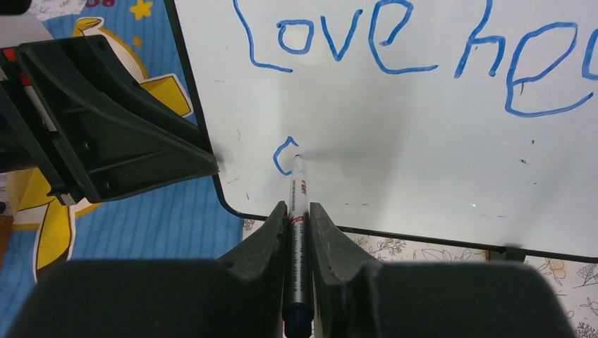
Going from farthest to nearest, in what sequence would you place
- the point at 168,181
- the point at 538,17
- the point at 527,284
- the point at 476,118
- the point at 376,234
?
1. the point at 376,234
2. the point at 168,181
3. the point at 476,118
4. the point at 538,17
5. the point at 527,284

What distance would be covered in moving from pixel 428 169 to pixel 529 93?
0.064 metres

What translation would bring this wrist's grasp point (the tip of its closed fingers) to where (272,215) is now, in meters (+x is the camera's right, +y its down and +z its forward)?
(-0.011, -0.001, -0.025)

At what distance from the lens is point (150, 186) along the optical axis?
0.706 feet

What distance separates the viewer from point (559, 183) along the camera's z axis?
180 millimetres

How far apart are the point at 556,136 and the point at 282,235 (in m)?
0.160

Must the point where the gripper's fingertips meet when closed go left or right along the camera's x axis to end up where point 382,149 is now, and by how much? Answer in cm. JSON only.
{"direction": "right", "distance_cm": 5.0}

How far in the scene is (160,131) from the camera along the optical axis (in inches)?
7.96

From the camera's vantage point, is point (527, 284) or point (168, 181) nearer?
point (527, 284)

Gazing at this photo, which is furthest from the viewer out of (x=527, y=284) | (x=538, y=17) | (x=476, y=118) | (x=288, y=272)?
(x=476, y=118)

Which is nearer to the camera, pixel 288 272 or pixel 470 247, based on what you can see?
pixel 288 272

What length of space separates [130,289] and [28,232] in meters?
0.354

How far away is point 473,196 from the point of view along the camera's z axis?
0.644ft

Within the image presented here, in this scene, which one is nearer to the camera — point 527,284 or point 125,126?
point 527,284

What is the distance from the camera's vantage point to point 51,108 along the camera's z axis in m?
0.174

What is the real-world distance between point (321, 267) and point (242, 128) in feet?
0.472

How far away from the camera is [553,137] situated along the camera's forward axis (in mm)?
163

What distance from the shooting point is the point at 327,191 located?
0.219m

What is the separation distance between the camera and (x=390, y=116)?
0.571 ft

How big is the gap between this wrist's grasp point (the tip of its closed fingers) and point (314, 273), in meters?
0.058

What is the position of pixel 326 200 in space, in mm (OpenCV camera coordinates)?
(18, 20, 225)

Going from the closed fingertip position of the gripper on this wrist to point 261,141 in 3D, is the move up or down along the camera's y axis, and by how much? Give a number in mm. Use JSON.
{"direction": "up", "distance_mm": 39}

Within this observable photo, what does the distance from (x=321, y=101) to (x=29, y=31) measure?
0.598ft

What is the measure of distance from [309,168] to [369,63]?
8.0 cm

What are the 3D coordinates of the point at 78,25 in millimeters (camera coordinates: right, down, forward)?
(-262, -172, 353)

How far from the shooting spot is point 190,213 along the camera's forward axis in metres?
0.283

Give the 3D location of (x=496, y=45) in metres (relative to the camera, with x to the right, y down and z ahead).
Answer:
(0.092, -0.060, 0.143)
